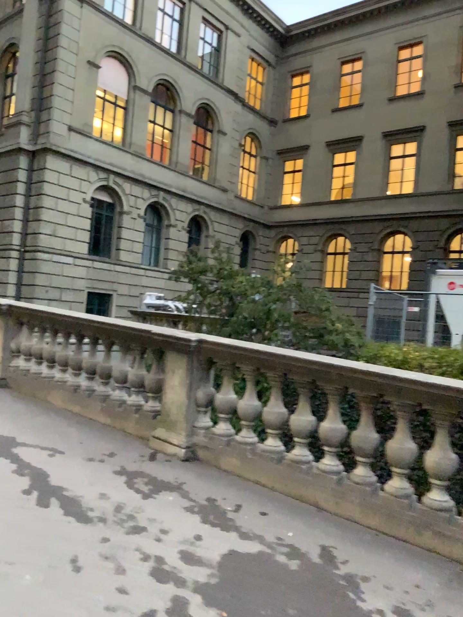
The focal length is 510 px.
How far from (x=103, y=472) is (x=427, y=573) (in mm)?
2306

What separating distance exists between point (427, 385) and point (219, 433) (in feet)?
5.85

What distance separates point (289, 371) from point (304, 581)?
1513 millimetres

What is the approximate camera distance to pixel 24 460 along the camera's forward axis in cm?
398

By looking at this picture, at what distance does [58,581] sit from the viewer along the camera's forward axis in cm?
250

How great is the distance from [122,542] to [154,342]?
2137 mm

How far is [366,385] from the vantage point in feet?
11.4

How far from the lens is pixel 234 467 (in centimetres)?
411

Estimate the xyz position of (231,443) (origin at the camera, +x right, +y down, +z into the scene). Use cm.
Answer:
(1, 116, 419)

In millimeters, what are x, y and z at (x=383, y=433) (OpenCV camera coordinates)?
(1031, 891, 3467)

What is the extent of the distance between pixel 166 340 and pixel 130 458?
1049 millimetres

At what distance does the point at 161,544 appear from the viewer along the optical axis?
9.63 feet

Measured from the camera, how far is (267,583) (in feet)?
8.75

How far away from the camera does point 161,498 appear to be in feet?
11.6

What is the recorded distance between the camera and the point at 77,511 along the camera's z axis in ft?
10.6

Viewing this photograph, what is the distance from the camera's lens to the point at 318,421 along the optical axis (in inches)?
148

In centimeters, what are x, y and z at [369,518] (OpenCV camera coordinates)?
(91, 143, 340)
